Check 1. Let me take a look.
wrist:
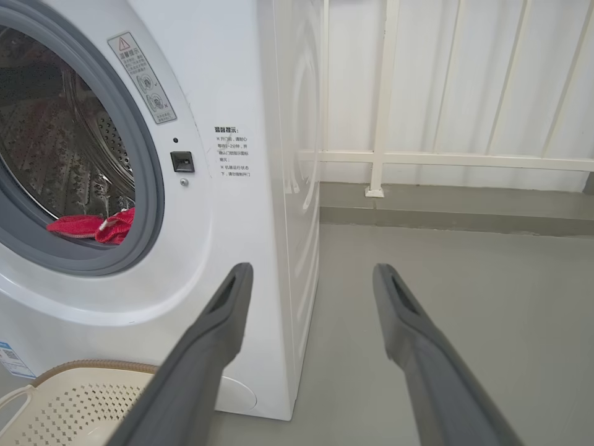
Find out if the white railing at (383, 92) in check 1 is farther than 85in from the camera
no
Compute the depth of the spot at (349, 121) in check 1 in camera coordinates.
42.0in
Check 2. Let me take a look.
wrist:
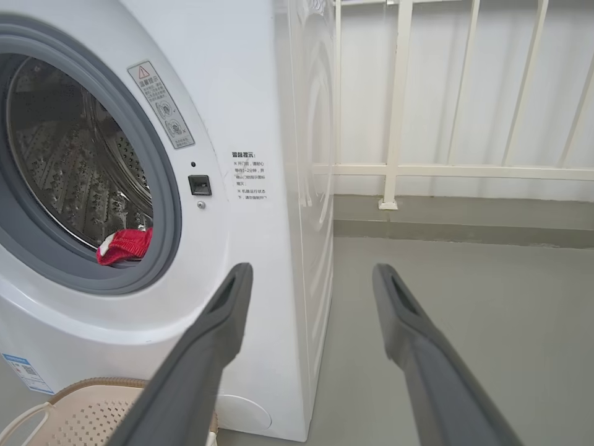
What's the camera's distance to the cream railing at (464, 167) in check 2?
40.4in
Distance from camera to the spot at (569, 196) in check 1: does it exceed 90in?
no
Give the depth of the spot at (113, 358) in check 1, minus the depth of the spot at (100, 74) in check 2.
7.8in
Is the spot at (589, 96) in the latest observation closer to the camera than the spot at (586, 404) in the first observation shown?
no
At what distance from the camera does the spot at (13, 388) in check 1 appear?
23.1in
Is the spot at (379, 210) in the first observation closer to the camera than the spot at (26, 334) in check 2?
no
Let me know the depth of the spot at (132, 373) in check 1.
18.5in
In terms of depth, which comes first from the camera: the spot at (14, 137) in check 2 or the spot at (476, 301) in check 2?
the spot at (14, 137) in check 2
